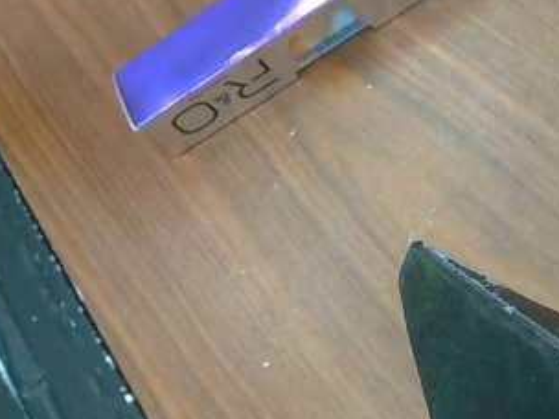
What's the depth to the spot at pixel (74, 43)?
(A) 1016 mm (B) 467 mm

B

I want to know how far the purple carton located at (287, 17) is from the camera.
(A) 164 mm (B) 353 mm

B

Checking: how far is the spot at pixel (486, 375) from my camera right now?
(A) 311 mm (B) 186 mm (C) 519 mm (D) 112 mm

D

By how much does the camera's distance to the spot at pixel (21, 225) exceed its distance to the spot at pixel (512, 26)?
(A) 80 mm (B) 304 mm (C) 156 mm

A

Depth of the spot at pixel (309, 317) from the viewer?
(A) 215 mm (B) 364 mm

B

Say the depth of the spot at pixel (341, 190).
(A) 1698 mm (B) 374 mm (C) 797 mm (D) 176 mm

B

